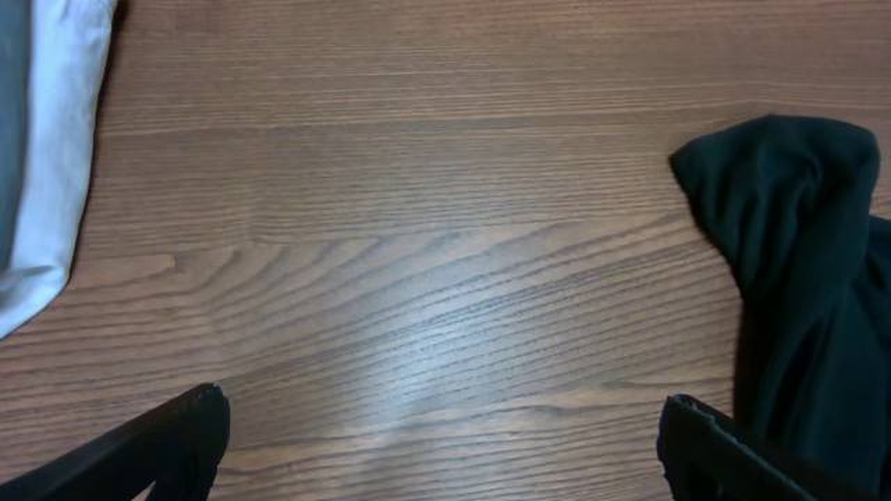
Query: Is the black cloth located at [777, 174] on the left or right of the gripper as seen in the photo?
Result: Right
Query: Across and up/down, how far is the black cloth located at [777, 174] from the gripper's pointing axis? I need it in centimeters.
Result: Right 26.6 cm; down 3.1 cm
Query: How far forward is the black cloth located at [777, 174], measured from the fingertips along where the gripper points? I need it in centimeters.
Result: About 28.2 cm
